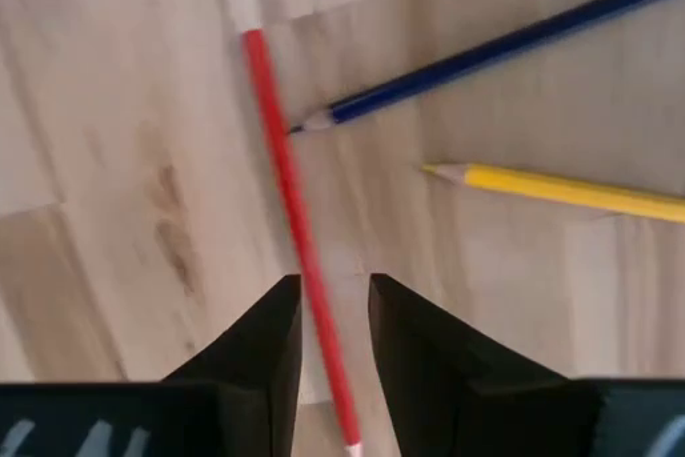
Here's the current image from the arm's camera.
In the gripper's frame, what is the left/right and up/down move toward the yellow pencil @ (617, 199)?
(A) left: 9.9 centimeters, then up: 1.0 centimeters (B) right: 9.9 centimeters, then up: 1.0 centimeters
(B)

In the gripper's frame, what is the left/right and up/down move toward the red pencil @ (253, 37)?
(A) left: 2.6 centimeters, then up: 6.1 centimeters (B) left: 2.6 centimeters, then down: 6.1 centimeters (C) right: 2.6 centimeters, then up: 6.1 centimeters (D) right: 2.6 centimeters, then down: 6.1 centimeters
(A)

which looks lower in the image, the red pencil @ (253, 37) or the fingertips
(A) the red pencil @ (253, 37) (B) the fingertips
(B)

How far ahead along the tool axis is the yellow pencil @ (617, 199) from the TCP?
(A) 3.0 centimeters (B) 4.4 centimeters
(B)

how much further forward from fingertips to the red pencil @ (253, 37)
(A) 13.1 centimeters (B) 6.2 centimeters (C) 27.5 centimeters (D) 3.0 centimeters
(B)

